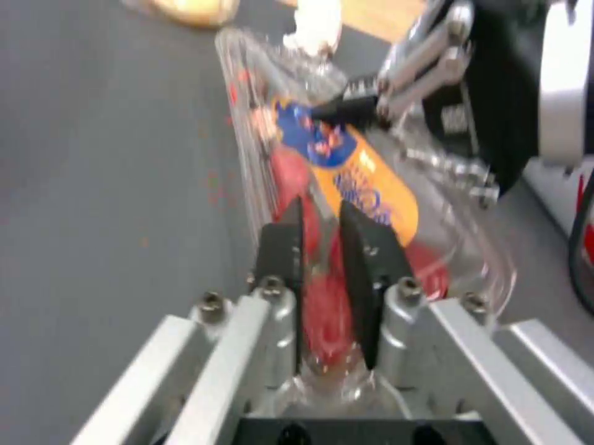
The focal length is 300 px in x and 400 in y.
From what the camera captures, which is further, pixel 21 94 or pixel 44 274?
pixel 21 94

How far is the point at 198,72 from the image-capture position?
0.773ft

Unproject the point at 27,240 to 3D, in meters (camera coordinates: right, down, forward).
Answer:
(-0.117, 0.005, 0.130)

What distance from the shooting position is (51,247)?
132 millimetres

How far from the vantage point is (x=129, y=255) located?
14.1 centimetres

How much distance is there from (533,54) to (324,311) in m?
0.12

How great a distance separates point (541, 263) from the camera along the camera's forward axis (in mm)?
245

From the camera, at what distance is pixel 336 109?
0.596 ft

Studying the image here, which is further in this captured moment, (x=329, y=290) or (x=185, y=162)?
(x=185, y=162)

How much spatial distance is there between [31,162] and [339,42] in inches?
12.21

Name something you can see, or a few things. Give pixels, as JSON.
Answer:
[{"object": "orange-and-blue label", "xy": [347, 170]}]

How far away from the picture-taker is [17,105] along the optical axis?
0.542 ft

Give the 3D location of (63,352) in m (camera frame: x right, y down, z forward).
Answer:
(-0.088, 0.036, 0.114)

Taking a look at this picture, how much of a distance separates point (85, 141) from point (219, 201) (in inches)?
3.07

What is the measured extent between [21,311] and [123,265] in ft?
0.12

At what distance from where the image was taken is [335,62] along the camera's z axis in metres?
0.33

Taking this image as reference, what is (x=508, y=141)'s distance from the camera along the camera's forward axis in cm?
13.6

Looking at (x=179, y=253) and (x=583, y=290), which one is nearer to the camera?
(x=179, y=253)
